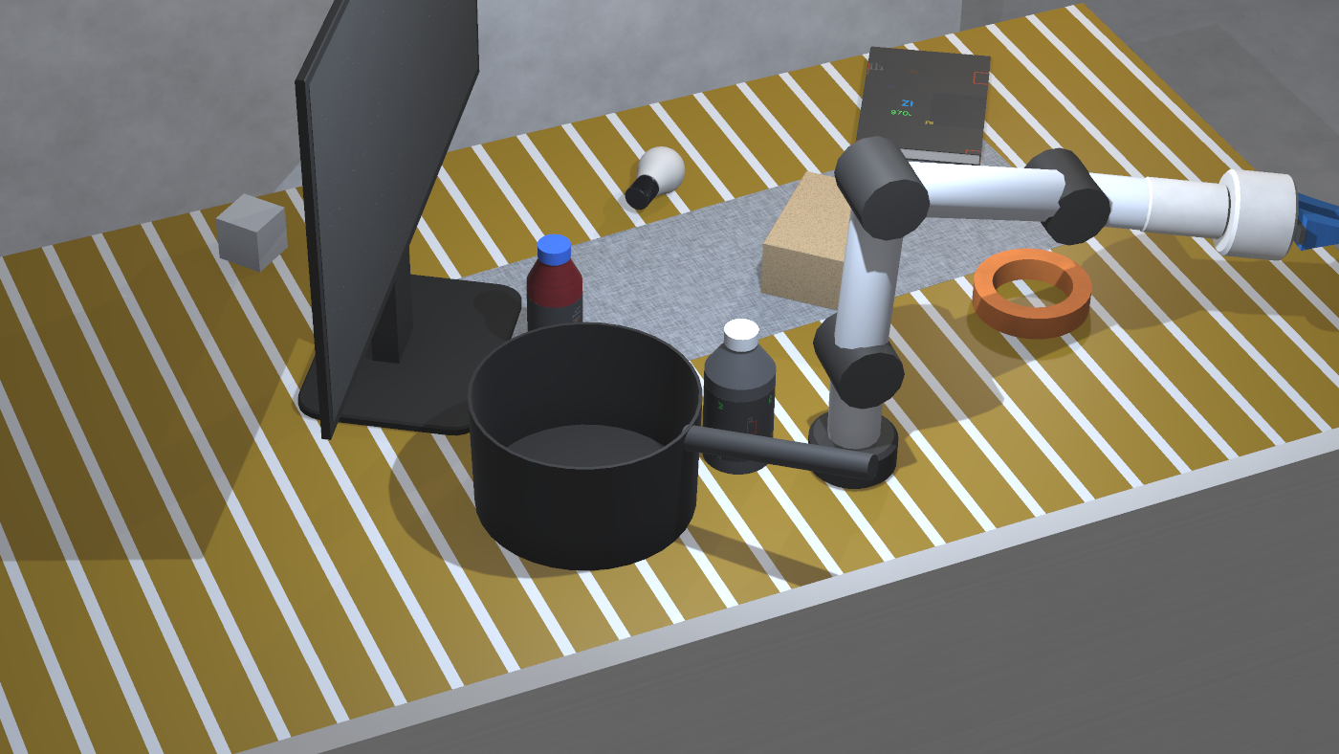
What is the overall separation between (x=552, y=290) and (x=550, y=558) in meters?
0.278

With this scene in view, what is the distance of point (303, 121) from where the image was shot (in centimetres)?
234.0

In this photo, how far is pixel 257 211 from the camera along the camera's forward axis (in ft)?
9.612

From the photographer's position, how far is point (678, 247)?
2.972 meters

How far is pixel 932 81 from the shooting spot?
10.439 ft

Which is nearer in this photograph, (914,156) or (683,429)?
(683,429)

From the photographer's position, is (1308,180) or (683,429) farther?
(1308,180)

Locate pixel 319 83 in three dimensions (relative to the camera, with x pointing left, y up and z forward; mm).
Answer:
(269, 225, 2361)

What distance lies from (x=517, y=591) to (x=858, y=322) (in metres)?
0.366

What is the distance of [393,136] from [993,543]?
80.5 cm

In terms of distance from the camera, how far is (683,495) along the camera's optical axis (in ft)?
8.583

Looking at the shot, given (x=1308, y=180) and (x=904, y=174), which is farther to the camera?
(x=1308, y=180)

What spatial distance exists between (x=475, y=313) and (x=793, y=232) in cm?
30.8

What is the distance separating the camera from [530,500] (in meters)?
2.569

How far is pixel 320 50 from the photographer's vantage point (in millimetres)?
2354

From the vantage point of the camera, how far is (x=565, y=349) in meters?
2.701

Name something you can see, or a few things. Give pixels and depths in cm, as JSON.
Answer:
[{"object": "pot", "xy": [596, 422], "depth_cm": 275.1}, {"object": "cube", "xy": [252, 232], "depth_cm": 290.7}]

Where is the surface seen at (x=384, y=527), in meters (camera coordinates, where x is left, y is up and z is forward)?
(0.245, -0.130, 2.647)
